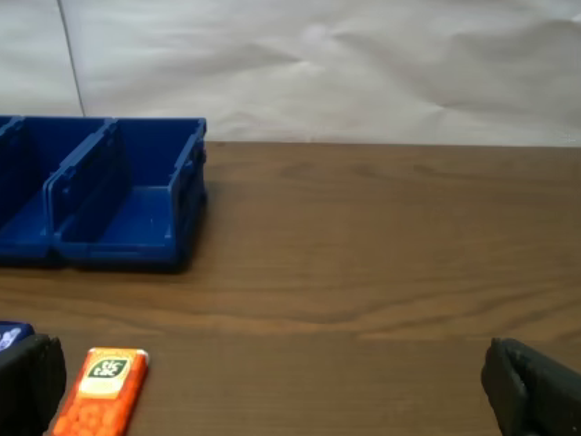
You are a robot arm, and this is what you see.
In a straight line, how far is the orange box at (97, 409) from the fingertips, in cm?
20.5

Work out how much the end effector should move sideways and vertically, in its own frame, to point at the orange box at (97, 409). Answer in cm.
left by 10.4, down by 15.0

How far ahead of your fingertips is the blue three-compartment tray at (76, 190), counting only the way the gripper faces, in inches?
10.4

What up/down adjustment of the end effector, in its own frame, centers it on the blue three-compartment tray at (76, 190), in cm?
down by 9.9

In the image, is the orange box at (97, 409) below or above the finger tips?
below

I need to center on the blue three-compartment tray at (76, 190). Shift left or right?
left

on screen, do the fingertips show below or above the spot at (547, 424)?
above

